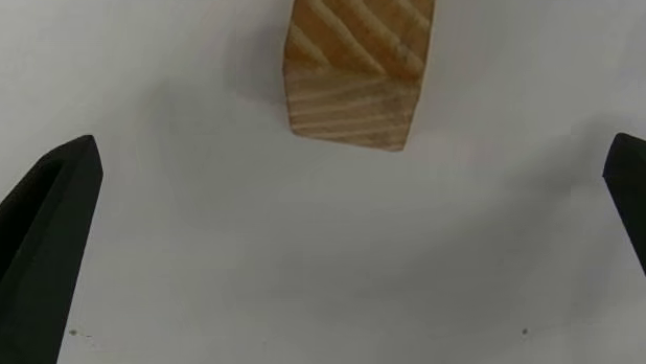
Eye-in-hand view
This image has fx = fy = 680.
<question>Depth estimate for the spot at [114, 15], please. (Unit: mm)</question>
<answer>146 mm</answer>
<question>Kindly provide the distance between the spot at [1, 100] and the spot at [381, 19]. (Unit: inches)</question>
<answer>3.8 in</answer>
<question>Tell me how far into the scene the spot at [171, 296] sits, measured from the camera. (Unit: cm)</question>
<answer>17.8 cm</answer>
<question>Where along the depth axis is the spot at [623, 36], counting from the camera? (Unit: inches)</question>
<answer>5.3 in</answer>
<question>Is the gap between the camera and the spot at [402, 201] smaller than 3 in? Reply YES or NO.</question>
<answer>NO</answer>
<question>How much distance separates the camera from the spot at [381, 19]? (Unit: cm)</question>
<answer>12.2 cm</answer>
